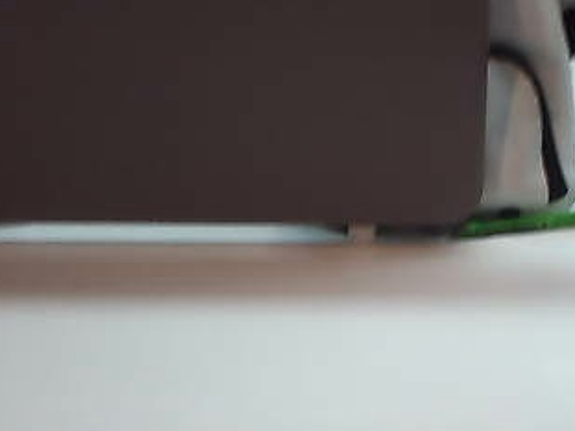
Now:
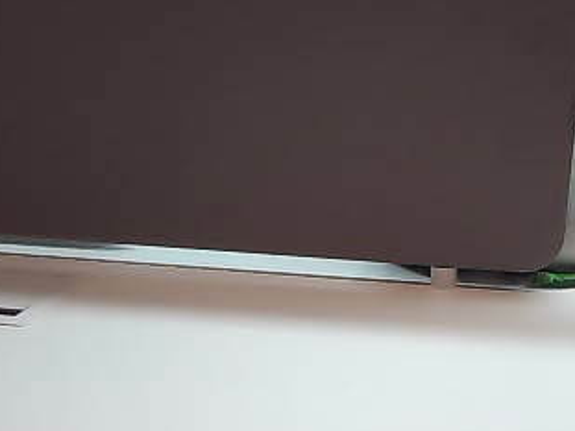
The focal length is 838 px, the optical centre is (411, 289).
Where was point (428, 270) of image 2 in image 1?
[345, 229]
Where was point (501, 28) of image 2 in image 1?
out of view
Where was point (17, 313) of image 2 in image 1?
out of view
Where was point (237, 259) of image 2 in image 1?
[144, 229]
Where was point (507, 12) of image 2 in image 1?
out of view
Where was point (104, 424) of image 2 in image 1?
out of view
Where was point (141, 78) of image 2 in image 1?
[11, 45]
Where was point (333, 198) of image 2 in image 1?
[239, 163]
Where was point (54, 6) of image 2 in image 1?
out of view
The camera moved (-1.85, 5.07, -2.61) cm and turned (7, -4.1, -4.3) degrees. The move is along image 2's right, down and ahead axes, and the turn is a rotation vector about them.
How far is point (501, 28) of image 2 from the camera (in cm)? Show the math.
In image 1: out of view, so can't triangulate
Depth ≈ 64.8 cm
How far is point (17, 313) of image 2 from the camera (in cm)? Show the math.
In image 1: out of view, so can't triangulate
Depth ≈ 65.9 cm
